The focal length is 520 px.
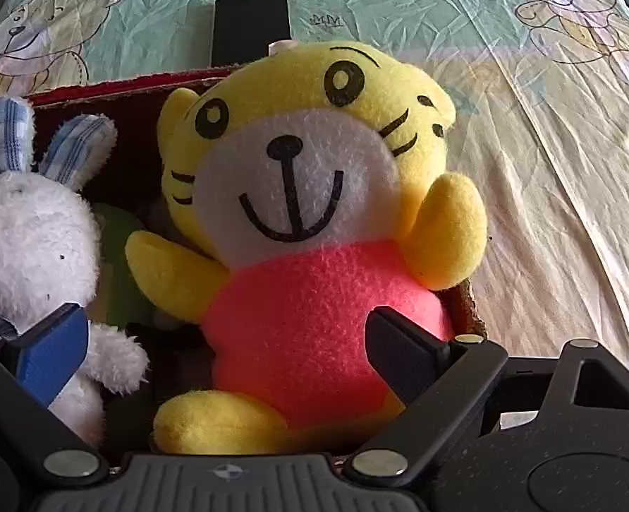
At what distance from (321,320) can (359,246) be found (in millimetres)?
28

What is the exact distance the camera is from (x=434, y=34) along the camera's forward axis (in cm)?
45.8

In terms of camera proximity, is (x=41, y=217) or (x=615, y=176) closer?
(x=41, y=217)

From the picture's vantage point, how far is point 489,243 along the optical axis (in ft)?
1.16

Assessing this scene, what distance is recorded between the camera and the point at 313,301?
182 mm

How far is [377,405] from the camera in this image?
0.18m

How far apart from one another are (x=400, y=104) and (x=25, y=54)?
0.43 metres

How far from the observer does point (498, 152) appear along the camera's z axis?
15.36 inches

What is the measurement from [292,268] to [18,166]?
0.424 feet

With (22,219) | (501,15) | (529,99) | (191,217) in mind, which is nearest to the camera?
(22,219)

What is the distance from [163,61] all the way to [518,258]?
0.34 meters

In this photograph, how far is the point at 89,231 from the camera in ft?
0.61

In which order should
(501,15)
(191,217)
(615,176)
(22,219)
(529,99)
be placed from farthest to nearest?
1. (501,15)
2. (529,99)
3. (615,176)
4. (191,217)
5. (22,219)

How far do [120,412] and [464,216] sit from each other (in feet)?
0.48

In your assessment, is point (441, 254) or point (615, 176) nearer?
point (441, 254)

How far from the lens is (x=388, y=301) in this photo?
182 millimetres

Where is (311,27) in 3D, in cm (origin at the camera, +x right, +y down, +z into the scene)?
(0.1, -21.0, 45.9)

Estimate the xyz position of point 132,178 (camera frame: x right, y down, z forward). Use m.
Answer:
(-0.106, -0.045, 0.294)

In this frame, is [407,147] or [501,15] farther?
[501,15]

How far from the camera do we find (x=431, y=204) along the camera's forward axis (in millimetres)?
177

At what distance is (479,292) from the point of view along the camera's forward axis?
1.099 ft

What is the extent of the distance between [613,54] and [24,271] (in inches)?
21.70

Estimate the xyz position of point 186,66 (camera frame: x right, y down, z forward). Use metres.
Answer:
(-0.110, -0.165, 0.430)
